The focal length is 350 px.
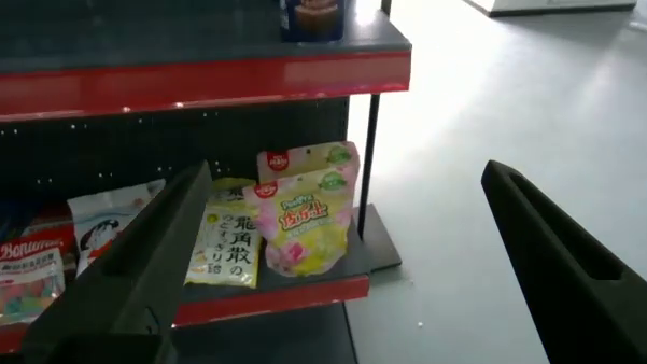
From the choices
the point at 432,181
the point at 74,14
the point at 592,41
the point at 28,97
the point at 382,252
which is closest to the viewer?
the point at 28,97

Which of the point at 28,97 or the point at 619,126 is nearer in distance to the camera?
the point at 28,97

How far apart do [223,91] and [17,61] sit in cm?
18.3

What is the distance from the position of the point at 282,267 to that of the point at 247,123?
0.306 meters

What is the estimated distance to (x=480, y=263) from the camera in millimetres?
1255

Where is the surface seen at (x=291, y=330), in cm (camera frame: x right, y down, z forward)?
(-8.5, 39.9, 94.7)

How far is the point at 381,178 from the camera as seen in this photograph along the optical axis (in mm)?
1525

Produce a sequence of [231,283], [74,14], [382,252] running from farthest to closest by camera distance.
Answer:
[382,252]
[231,283]
[74,14]

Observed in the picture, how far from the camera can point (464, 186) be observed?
1520 millimetres

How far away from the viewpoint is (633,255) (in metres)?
1.329

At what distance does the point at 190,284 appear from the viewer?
61.2cm

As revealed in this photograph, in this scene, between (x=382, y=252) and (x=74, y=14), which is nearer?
(x=74, y=14)

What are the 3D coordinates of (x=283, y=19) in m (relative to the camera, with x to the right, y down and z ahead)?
(-0.038, -0.155, 0.340)

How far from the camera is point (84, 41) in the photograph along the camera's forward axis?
0.358 metres

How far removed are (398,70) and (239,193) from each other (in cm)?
49.6

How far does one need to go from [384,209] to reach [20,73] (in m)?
1.227

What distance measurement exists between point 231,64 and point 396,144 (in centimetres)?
142.7

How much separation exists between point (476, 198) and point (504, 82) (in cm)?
104.2

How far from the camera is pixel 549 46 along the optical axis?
2.530 metres

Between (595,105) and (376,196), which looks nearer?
(376,196)

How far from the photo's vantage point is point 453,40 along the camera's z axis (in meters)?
2.506

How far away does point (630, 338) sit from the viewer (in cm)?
6.4

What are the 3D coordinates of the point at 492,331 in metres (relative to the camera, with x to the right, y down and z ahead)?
(0.519, 0.459, 1.088)
